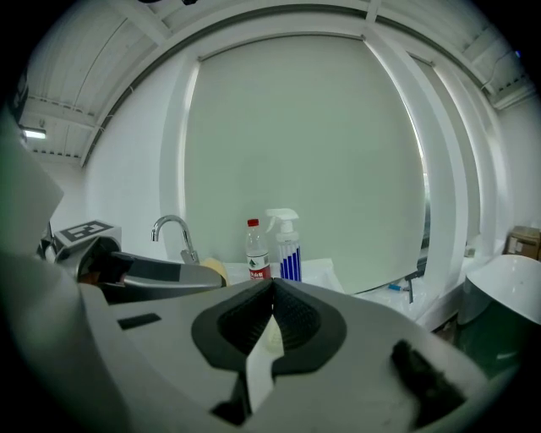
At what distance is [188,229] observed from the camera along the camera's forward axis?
696 millimetres

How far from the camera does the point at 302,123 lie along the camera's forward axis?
23.62 inches

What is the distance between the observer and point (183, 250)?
36.5cm

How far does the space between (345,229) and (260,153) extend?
23.42 inches

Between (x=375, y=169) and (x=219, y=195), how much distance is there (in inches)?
34.65

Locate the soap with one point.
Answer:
(216, 269)

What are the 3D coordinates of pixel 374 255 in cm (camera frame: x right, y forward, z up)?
(58.9, 59.2, -23.2)

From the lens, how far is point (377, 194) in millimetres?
575

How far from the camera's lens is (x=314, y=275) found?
1.297ft

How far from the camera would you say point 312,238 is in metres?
0.62

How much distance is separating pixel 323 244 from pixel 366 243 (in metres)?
0.25

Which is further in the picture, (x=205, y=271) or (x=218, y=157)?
(x=218, y=157)

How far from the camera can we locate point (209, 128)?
66.4 centimetres

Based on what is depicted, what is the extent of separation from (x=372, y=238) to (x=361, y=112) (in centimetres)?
75.3

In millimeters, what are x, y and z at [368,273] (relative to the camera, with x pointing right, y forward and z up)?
(565, 603, -342)

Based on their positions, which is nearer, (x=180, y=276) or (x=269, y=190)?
(x=180, y=276)

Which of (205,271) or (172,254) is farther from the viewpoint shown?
(172,254)

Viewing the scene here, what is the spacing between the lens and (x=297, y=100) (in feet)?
1.95
